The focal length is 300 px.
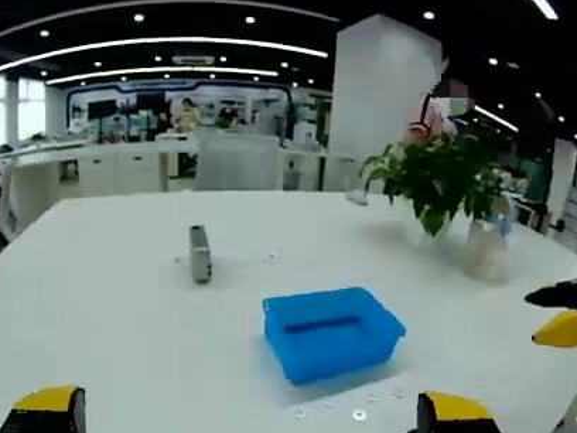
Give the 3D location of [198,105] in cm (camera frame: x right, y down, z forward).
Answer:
(-154.1, -202.0, 491.9)

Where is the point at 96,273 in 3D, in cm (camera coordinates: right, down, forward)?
(-36.8, 10.4, 48.4)

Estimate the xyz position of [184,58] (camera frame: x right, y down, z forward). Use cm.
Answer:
(-174.5, -288.1, 458.8)

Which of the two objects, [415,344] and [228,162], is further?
[228,162]

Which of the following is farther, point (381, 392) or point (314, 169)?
point (314, 169)

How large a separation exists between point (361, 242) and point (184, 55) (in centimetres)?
518.3

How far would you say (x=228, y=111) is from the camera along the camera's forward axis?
5090mm

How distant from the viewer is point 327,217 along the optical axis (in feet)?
3.13

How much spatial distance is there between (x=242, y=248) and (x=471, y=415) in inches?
24.40

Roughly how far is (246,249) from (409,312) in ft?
1.22

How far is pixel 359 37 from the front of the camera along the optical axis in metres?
3.26

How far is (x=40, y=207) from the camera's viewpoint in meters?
2.42

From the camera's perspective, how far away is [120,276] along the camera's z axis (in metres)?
0.49

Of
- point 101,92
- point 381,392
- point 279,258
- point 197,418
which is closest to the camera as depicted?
point 197,418

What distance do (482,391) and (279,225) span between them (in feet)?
2.13

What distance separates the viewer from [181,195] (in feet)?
3.38

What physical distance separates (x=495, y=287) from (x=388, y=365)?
460mm

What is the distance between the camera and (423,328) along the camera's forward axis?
1.459ft

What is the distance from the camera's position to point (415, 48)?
3.05 meters

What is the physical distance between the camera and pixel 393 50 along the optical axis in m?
3.00

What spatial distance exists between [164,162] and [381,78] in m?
2.54

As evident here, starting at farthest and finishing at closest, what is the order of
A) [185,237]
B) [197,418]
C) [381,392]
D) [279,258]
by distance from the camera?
[185,237] → [279,258] → [381,392] → [197,418]

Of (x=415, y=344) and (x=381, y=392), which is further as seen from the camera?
(x=415, y=344)
